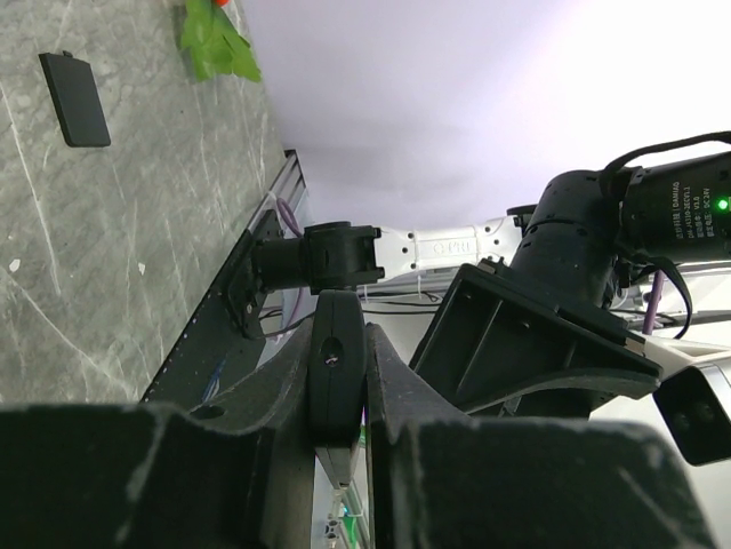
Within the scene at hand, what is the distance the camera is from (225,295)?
47.0 centimetres

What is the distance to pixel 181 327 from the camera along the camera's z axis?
394 millimetres

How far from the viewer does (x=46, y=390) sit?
0.839 feet

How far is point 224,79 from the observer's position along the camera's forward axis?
52.9 centimetres

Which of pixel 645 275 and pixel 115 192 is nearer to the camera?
pixel 645 275

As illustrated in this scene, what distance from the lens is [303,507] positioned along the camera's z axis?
94 mm

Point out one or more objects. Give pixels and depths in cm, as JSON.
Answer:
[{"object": "remote", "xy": [337, 372], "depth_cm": 10.0}]

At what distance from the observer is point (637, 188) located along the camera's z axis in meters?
0.247

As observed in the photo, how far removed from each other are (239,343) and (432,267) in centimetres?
23.8

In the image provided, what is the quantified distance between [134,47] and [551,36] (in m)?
0.555

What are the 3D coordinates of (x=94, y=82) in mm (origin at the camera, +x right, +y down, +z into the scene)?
(-189, -136, 310)

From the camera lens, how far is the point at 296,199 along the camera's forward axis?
761 mm

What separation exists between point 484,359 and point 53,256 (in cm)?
25.8

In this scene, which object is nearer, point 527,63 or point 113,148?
point 113,148

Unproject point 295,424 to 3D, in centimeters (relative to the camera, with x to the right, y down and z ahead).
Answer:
(-1.2, 2.7, 8.0)

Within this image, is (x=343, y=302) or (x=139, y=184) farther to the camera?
(x=139, y=184)

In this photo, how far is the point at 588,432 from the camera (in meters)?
0.034

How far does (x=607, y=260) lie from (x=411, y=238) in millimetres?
284
